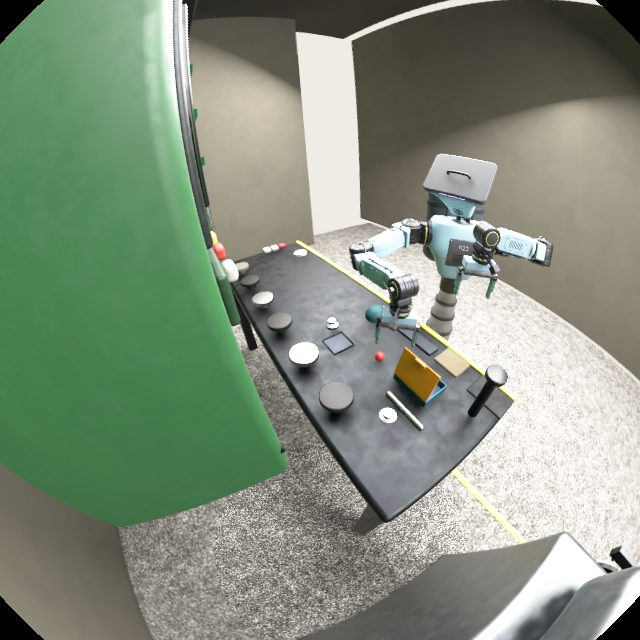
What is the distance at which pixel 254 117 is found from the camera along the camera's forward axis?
2.515 metres

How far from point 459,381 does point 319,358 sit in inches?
21.15

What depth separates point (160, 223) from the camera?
197 millimetres

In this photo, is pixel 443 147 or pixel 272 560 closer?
pixel 272 560

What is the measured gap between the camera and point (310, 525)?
106.9cm

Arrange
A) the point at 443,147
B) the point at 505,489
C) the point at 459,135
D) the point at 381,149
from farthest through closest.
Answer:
the point at 381,149, the point at 443,147, the point at 459,135, the point at 505,489

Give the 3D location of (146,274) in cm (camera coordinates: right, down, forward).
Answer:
(-17.6, -4.6, 21.4)

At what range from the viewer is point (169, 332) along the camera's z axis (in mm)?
259

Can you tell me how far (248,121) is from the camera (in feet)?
8.247

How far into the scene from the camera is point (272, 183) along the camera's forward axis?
125.26 inches

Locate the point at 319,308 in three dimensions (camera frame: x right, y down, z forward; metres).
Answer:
(-0.002, -0.055, 1.222)

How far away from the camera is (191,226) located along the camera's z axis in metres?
0.223

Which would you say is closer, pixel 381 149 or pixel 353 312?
pixel 353 312

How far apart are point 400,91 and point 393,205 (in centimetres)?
212.2

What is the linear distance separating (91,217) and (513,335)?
290.0 centimetres

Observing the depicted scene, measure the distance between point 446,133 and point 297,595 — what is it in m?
4.807

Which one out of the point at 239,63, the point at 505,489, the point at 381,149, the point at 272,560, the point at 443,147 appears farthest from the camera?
the point at 381,149

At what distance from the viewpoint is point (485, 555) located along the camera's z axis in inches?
18.85

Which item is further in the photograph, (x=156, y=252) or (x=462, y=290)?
(x=462, y=290)

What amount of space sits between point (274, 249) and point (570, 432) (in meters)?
2.750

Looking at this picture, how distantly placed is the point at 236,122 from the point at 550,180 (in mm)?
3851

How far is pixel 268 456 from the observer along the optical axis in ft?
1.687

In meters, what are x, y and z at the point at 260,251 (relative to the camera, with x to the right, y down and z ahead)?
(-0.894, -1.030, 3.664)
